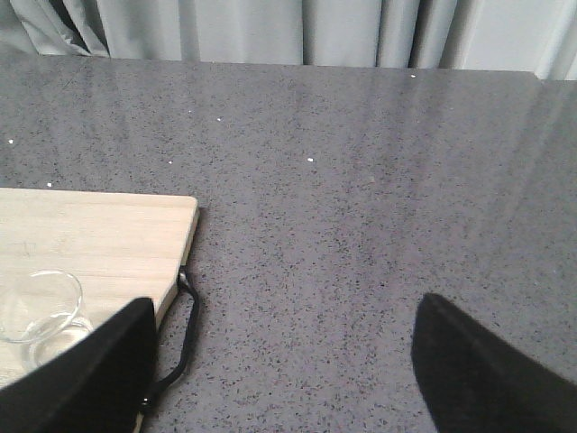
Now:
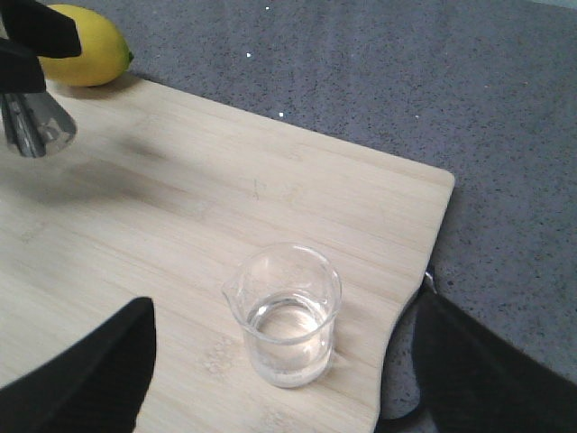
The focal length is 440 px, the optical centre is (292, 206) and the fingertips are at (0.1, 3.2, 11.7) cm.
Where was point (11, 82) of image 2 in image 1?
out of view
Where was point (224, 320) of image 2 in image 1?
[4, 359]
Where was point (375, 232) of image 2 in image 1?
[136, 254]
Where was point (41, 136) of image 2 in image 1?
out of view
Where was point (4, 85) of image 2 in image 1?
out of view
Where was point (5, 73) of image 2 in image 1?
out of view
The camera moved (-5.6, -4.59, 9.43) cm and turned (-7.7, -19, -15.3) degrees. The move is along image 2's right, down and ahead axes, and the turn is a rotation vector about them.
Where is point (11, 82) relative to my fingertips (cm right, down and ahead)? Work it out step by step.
Match in image 1: out of view, so can't triangulate
Estimated depth ≈ 21.2 cm
Right of the camera ≈ -13.4 cm
Down from the camera ≈ -5.9 cm
Offset = (right, down, depth) - fingertips = (-13.4, -5.9, 21.2) - (0.1, 3.2, 11.7) = (-13.5, -9.1, 9.5) cm
If I closed now, would that point be between the fingertips? no
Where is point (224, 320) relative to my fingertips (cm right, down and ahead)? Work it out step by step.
Match in image 1: (4, 359)
Lens distortion: small
Without the rotation = (4, 359) rotated by (7.7, 19, 15.3) degrees = (167, 229)
Parallax in y = 229 - 320 = -91 px
Pixels from centre = 229 - 206 = 23 px
Depth = (focal length · move down - pixels from centre · move ahead) / parallax = (440 · (-4.59) - 23 · 9.43) / (-91) = (-2019.6 - 216.89) / (-91) = -2236.49 / (-91) = 24.6 cm
Right of the camera = (x - centre x) · depth / focal length = (224 - 292) · 24.6 / 440 = -3.8 cm
Down from the camera = (y - centre y) · depth / focal length = (320 - 206) · 24.6 / 440 = 6.4 cm
Offset = (right, down, depth) - fingertips = (-3.8, 6.4, 24.6) - (0.1, 3.2, 11.7) = (-3.9, 3.2, 12.9) cm
If I closed now, would that point be between the fingertips? no
